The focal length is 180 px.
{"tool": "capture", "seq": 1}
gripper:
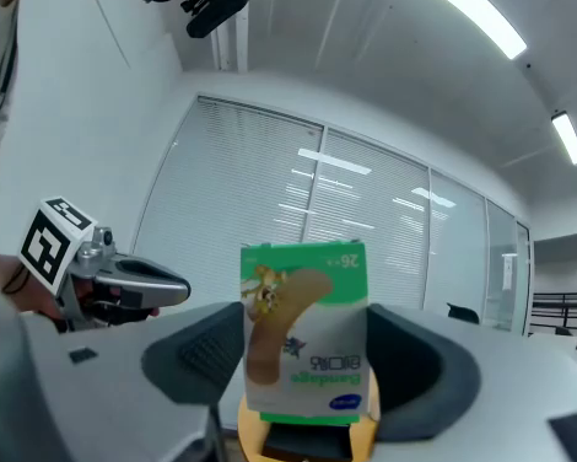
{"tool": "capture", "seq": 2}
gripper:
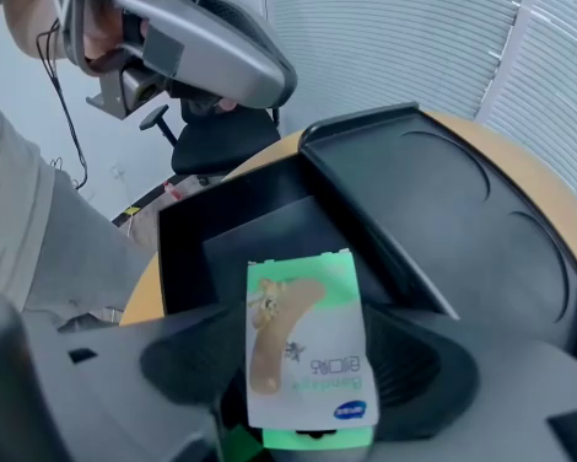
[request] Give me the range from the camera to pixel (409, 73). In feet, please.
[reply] Pixel (409, 73) sits about 1.4 feet away.
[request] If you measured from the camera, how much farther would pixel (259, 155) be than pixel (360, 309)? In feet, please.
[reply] Around 0.4 feet deeper.
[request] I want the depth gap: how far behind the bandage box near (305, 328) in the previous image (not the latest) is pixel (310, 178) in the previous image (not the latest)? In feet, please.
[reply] Close to 3.9 feet.
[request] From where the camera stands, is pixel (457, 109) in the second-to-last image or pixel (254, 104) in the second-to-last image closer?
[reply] That's pixel (254, 104) in the second-to-last image.
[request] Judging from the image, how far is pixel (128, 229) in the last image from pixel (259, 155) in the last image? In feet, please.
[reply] Approximately 4.7 feet.
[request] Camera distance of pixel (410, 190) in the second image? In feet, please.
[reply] Roughly 0.3 feet.
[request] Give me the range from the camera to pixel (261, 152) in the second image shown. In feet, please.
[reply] 0.7 feet or so.
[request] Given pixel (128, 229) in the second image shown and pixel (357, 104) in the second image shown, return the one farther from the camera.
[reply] My answer is pixel (128, 229) in the second image shown.
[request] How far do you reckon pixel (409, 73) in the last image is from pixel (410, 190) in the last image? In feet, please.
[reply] Close to 2.2 feet.
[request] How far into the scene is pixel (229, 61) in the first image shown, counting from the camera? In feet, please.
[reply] Maybe 4.2 feet.
